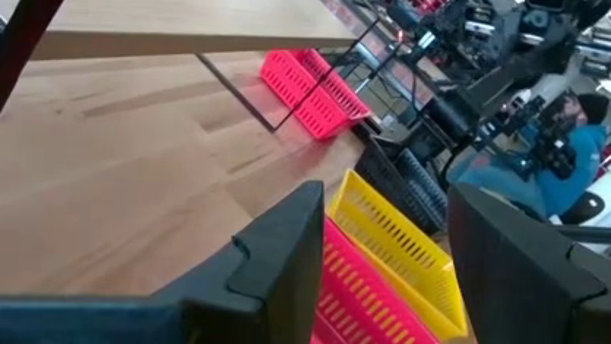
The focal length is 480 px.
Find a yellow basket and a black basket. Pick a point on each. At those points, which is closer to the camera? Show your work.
Yellow basket: at (411, 262), depth ≈ 49.4 cm
Black basket: at (388, 167), depth ≈ 61.1 cm
Comparison: 49.4 < 61.1
Closer to the camera: yellow basket
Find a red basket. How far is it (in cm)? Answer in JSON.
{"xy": [334, 110], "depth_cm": 63.2}
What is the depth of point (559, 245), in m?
0.073
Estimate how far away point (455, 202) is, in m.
0.096
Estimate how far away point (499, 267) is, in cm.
7.9
